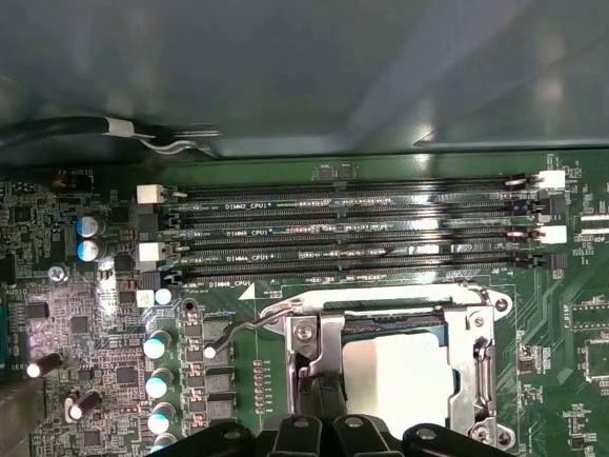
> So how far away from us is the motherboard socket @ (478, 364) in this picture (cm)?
16.7
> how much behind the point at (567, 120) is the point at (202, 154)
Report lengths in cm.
3.0
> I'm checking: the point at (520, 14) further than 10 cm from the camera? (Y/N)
N.
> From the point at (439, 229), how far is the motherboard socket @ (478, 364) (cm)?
5.6
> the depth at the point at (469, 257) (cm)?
17.0
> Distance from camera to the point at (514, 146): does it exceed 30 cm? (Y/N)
N.
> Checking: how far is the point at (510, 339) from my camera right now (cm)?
17.4
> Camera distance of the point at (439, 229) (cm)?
16.9
